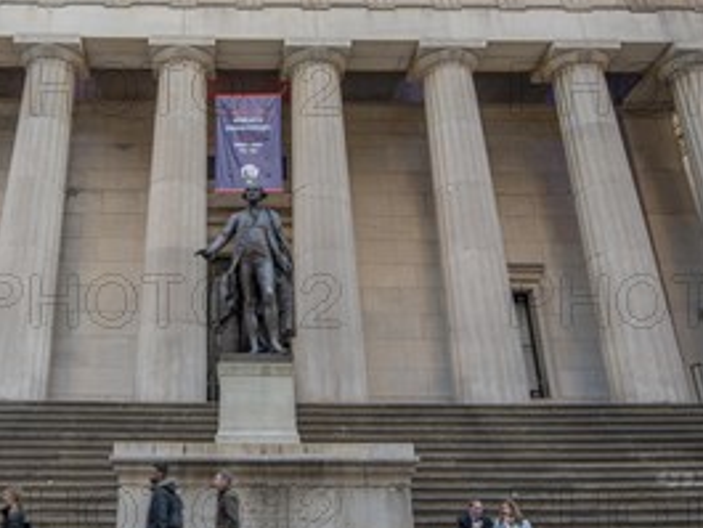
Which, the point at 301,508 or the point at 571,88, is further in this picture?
the point at 571,88

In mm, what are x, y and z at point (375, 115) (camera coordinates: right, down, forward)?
(673, -4648, 24705)

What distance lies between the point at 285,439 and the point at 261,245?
2.74m

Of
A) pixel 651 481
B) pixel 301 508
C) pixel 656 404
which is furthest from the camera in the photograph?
pixel 656 404

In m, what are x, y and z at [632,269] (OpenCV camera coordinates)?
(6.40, 0.01, 19.86)

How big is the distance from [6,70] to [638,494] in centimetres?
1910

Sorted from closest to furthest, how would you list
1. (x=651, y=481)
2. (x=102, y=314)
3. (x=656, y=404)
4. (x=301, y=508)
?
(x=301, y=508) → (x=651, y=481) → (x=656, y=404) → (x=102, y=314)

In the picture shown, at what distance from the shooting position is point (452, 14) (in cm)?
2132

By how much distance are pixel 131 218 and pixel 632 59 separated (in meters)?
14.5

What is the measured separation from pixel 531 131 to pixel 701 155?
17.7 ft

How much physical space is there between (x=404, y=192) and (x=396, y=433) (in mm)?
9993

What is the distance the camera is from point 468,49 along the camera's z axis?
69.1ft

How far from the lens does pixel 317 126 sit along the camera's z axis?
1986cm

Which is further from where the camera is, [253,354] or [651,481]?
[651,481]

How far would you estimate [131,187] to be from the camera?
22.6m

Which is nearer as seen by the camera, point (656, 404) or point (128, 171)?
point (656, 404)

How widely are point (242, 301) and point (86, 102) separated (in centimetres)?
1440

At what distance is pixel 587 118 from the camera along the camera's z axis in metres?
20.9

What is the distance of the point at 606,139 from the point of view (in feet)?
68.2

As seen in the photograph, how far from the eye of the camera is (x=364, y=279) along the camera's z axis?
74.4 feet

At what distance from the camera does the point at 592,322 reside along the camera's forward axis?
23249 millimetres

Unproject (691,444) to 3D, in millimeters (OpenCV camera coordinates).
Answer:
(6013, 3153, 16012)

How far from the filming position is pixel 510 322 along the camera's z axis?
19.0 meters
